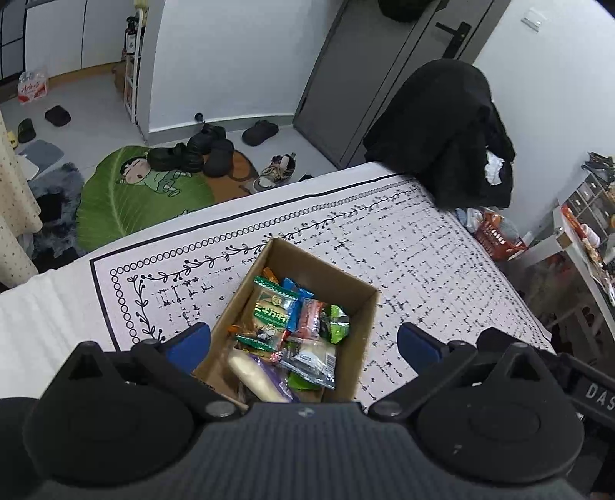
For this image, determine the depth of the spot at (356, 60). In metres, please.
1.172 metres.
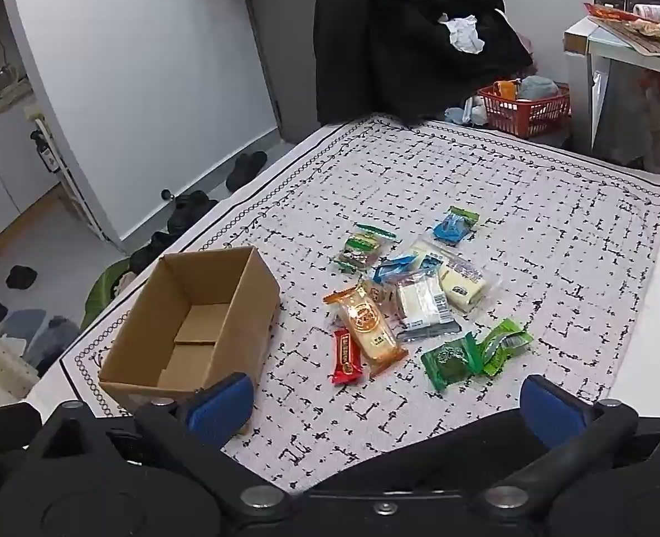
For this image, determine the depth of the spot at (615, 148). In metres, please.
0.863 metres.
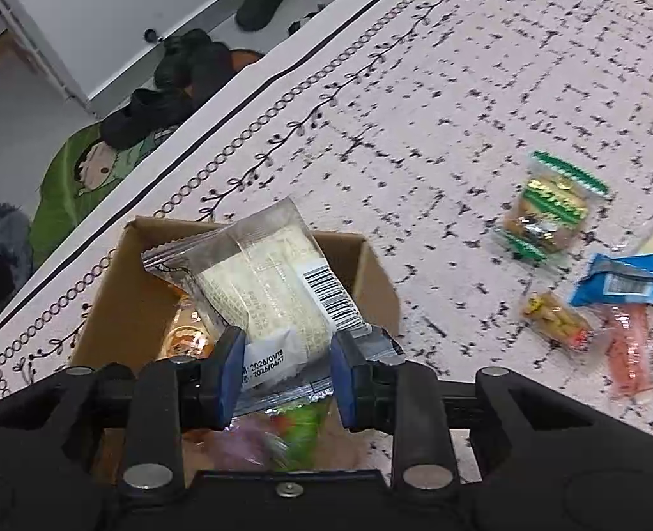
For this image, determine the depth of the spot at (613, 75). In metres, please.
0.336 metres.
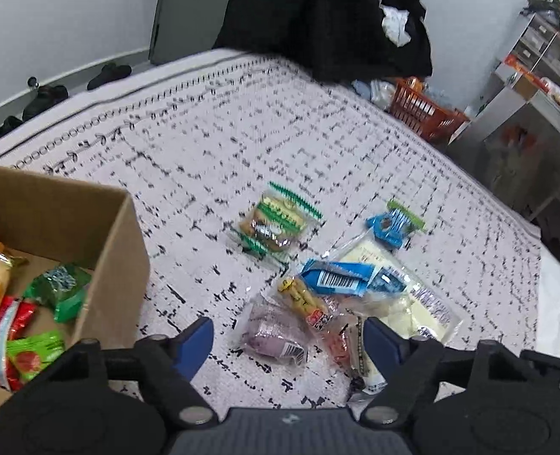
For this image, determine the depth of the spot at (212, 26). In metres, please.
1.090 metres.
